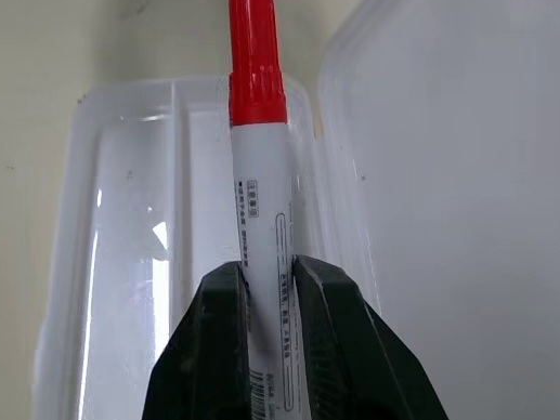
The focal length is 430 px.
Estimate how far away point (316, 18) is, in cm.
20.8
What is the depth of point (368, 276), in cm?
15.5
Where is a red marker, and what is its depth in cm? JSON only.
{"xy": [262, 238], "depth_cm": 9.4}
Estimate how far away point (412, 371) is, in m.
0.06
